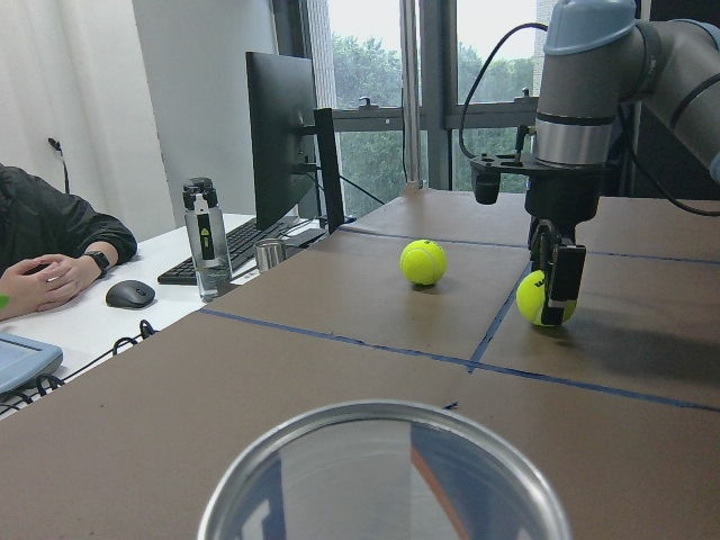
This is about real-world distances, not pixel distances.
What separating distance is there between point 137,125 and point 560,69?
84.48 inches

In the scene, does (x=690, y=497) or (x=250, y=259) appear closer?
(x=690, y=497)

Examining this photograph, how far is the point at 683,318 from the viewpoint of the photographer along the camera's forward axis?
2.034 ft

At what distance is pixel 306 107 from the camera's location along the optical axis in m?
1.241

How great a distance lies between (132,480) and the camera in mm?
429

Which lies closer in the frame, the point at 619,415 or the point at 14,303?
the point at 619,415

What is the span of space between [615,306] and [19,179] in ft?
4.429

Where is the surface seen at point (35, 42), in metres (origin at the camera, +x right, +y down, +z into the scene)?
(-1.374, -0.976, 2.198)

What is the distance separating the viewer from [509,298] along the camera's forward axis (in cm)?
71.2

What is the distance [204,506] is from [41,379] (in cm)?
37.1

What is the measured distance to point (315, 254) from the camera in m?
0.953

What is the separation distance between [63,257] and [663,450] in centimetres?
114.4

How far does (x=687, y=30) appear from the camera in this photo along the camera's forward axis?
19.65 inches

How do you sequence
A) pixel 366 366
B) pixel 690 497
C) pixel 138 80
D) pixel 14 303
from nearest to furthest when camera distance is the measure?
pixel 690 497 → pixel 366 366 → pixel 14 303 → pixel 138 80

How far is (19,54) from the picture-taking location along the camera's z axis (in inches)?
90.18

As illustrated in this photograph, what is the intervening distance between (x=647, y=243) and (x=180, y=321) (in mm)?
751

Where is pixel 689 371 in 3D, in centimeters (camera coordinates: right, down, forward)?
(32.5, 9.8, 51.6)

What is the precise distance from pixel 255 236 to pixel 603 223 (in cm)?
84.8

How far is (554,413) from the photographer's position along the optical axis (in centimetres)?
47.2

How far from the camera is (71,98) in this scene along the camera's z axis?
91.18 inches

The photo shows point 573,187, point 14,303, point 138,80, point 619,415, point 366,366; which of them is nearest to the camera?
point 619,415

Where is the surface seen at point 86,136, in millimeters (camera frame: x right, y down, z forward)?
(-1258, -625, 2396)
